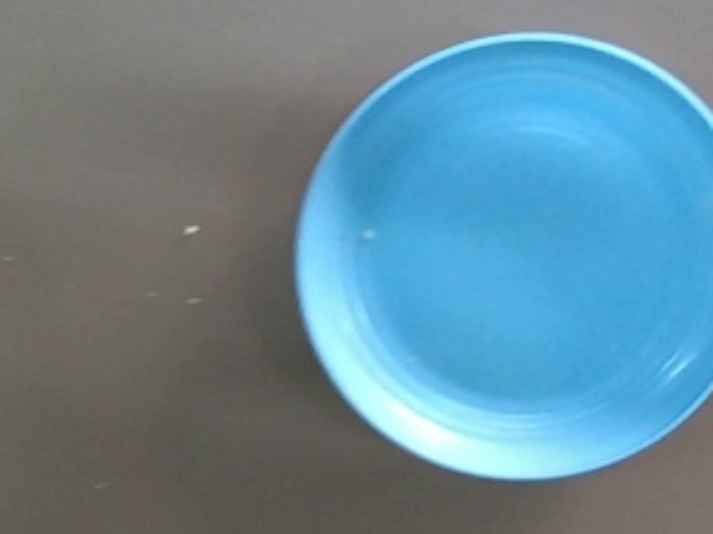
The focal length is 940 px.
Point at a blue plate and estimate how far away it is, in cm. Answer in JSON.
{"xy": [532, 222], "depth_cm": 41.6}
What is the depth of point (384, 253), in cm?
42.2
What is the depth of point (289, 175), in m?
0.417
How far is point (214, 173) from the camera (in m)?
0.417
